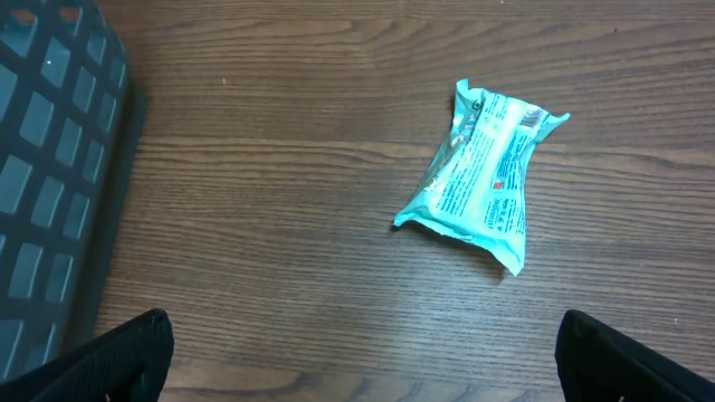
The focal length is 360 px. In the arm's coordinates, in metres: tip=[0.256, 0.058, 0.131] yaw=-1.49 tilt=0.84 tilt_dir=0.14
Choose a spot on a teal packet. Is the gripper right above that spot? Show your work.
Teal packet: pixel (467, 204)
Going straight down, the gripper lands at: (371, 340)
Error right in the image ≈ 0.059 m
Error up in the image ≈ 0.077 m
Image right, in the arm's axes = (cos(yaw), sin(yaw)) = (cos(-1.49), sin(-1.49)) = (0.081, -0.997)
Image up, in the arm's axes = (-sin(yaw), cos(yaw)) = (0.997, 0.081)
Move = error right * image right + error up * image up = 0.059 * (0.081, -0.997) + 0.077 * (0.997, 0.081) = (0.082, -0.053) m
Goal = tip + move = (0.256, 0.058) + (0.082, -0.053) = (0.338, 0.005) m
Distance to move = sqrt(0.082^2 + (-0.053)^2) = 0.098 m
Lined up (within 0.02 m)? 0.098 >= 0.02, so no
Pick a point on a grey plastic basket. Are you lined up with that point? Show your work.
Grey plastic basket: pixel (73, 105)
Going straight down, the gripper lands at: (371, 340)
Error right in the image ≈ -0.167 m
Error up in the image ≈ 0.122 m
Image right, in the arm's axes = (cos(yaw), sin(yaw)) = (cos(-1.49), sin(-1.49)) = (0.081, -0.997)
Image up, in the arm's axes = (-sin(yaw), cos(yaw)) = (0.997, 0.081)
Move = error right * image right + error up * image up = -0.167 * (0.081, -0.997) + 0.122 * (0.997, 0.081) = (0.108, 0.176) m
Goal = tip + move = (0.256, 0.058) + (0.108, 0.176) = (0.364, 0.234) m
Distance to move = sqrt(0.108^2 + 0.176^2) = 0.206 m
Lined up (within 0.02 m)? 0.206 >= 0.02, so no
